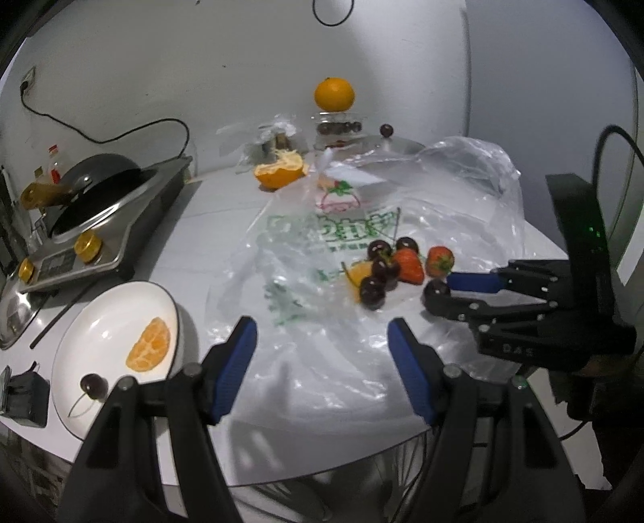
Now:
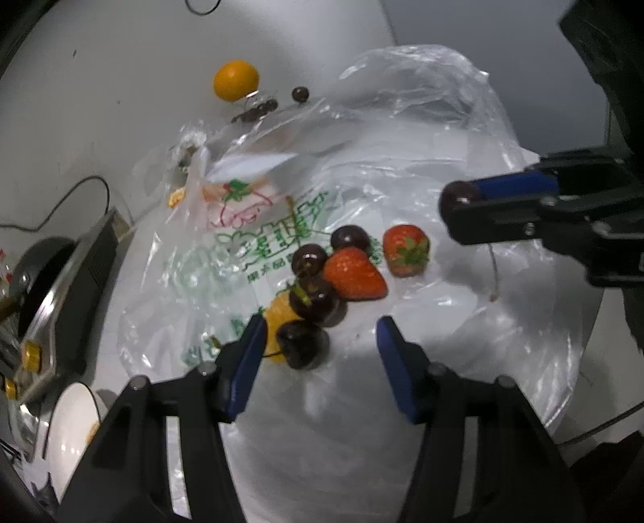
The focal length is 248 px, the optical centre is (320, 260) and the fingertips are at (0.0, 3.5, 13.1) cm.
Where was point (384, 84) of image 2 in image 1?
[457, 158]
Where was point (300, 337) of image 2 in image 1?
[377, 285]
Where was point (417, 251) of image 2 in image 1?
[447, 263]
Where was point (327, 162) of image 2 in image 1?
[402, 193]
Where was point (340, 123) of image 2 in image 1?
[423, 173]
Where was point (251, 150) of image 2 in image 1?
[362, 167]
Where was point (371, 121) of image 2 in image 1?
[441, 178]
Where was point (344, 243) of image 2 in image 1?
[404, 246]
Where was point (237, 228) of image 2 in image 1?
[325, 213]
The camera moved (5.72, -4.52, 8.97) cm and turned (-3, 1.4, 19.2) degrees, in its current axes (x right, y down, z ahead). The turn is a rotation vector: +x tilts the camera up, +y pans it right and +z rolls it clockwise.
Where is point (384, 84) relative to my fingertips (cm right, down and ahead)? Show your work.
In image 1: (457, 158)
Lens distortion: too large to triangulate
Depth ≈ 14.3 cm
Right of the camera ≈ 4.7 cm
Down from the camera ≈ -12.9 cm
From the fingertips = (right, down, depth) - fingertips = (4.7, -12.9, 14.3) - (0.0, 3.5, 13.1) = (4.7, -16.4, 1.2) cm
Between the fingers? no
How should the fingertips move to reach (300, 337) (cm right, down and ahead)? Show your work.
In image 1: (377, 285)
Lens distortion: small
With the camera's turn undone = (377, 285) rotated by (3, -1.4, -19.2) degrees = (374, 253)
Disparity in y = 253 - 337 = -84 px
Pixels from centre = 253 - 260 = -7 px
Depth = (focal length · move down - pixels from centre · move ahead) / disparity = (248 · (-4.52) - (-7) · 8.97) / (-84) = (-1120.96 - (-62.79)) / (-84) = -1058.17 / (-84) = 12.6 cm
Right of the camera ≈ -1.1 cm
Down from the camera ≈ 4.1 cm
From the fingertips = (right, down, depth) - fingertips = (-1.1, 4.1, 12.6) - (0.0, 3.5, 13.1) = (-1.1, 0.6, -0.5) cm
Between the fingers? yes
